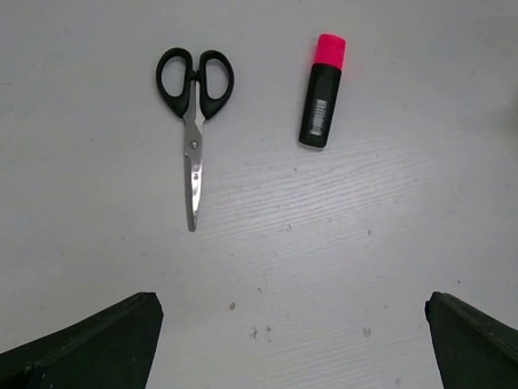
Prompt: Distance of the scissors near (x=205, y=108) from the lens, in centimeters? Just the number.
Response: 37.1

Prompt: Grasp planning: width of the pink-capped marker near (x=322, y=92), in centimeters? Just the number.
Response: 2.6

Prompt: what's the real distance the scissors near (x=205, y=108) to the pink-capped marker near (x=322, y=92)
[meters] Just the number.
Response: 0.100

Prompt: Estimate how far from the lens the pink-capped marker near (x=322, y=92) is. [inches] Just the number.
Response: 15.2

